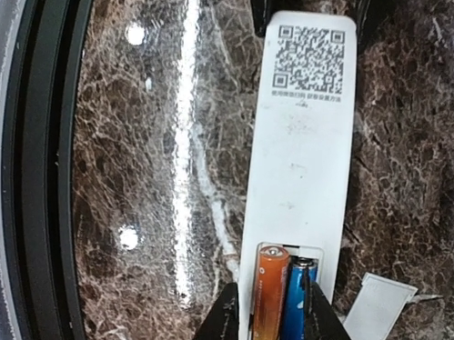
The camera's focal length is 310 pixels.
Find how much the orange-red battery at (273,256) is above or below the end effector axis, per the wrist camera. Up by 0.7 cm.
How far from the tips of my gripper is the blue battery at (293,318)? 1.6 cm.
What is the remaining forward travel for the fingers to reach the orange-red battery at (273,256)? 1.1 cm.
